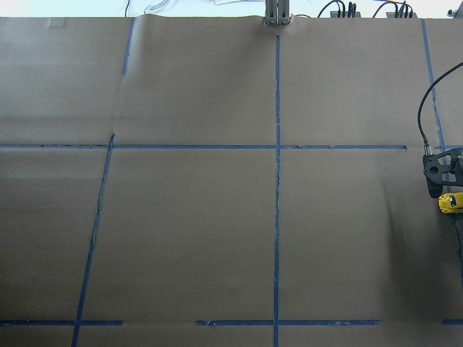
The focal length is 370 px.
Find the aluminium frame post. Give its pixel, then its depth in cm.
(277, 11), 99.3 cm
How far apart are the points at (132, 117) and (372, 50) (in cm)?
64.6
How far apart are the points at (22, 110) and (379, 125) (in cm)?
89.1
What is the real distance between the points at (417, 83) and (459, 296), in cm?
53.4
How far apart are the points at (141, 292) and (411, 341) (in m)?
0.558
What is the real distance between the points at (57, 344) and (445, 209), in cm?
85.5
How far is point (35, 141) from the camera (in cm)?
89.4
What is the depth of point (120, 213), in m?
0.830
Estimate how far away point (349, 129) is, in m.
0.917
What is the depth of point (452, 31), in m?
1.029
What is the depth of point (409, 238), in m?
0.824
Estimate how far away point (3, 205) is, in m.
0.839
